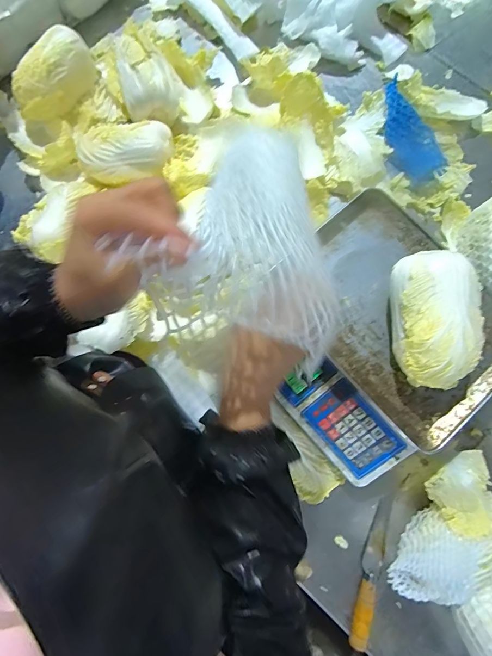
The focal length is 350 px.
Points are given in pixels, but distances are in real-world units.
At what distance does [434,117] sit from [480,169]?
13.3 cm

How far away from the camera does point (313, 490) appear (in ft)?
1.800

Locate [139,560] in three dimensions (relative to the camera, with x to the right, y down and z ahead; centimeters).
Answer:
(-5.7, 12.4, 18.9)

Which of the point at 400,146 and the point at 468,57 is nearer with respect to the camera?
the point at 400,146

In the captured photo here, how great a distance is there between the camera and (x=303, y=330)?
0.278 m

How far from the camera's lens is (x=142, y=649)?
165 millimetres

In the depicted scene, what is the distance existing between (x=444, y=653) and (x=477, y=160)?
82.7 centimetres

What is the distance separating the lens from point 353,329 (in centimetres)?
50.7

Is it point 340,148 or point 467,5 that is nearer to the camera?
point 340,148

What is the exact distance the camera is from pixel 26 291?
0.246 m

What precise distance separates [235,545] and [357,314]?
1.146 ft

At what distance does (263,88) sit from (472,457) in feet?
2.378

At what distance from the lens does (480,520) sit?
467 millimetres

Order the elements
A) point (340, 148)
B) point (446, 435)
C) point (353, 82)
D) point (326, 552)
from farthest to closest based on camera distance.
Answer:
point (353, 82), point (340, 148), point (326, 552), point (446, 435)

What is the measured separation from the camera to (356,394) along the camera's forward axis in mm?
512

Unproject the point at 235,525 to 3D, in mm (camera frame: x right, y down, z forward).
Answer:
(-8, 155, 278)

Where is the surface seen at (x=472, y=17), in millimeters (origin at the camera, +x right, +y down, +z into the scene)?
(483, -661, 755)

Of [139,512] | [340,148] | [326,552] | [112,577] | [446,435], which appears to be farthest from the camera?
[340,148]

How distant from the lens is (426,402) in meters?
0.484

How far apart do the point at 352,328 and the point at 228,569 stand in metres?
0.343

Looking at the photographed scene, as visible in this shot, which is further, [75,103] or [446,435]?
[75,103]

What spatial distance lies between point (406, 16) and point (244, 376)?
89.6 centimetres

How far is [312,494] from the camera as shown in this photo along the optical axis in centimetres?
54.9
